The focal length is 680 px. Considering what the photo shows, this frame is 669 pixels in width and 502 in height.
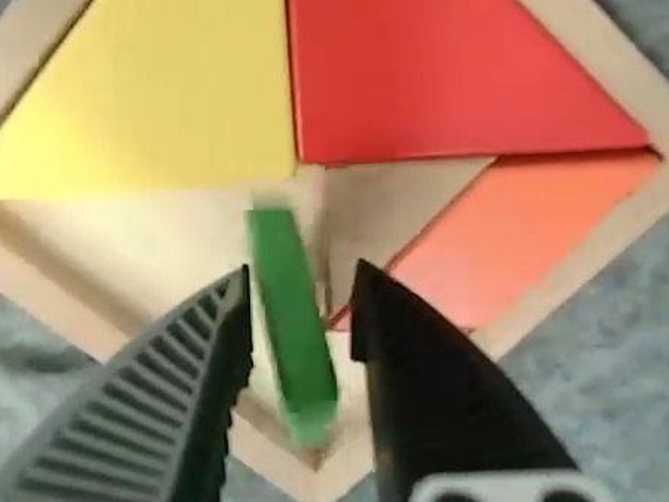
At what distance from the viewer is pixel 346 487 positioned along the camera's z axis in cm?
16.4

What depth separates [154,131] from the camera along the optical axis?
0.12 m

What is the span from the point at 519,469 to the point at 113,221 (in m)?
0.09

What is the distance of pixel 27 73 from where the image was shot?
0.12 meters

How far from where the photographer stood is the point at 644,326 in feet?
0.49

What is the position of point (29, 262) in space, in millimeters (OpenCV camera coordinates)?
(-62, 2, 137)

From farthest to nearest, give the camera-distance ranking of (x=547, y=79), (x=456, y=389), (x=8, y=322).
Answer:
(x=8, y=322) > (x=547, y=79) > (x=456, y=389)

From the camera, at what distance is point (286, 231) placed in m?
0.13

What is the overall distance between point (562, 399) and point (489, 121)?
2.83 inches

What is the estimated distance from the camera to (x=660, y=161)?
0.421ft

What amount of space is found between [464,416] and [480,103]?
0.06 metres

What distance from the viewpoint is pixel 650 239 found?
13.8 cm

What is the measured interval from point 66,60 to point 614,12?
3.79 inches

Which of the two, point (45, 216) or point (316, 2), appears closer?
point (316, 2)

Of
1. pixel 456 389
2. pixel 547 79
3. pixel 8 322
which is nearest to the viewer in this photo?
pixel 456 389

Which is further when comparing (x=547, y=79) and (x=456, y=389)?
(x=547, y=79)

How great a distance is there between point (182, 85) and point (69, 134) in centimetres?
2.4

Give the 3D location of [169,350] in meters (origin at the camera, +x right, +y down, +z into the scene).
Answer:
(-0.025, 0.015, 0.102)

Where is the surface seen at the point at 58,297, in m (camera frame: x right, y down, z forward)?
(-0.059, 0.010, 0.144)

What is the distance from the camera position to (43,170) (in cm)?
12.6

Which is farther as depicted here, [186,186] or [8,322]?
[8,322]

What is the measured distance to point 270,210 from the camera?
5.21 inches
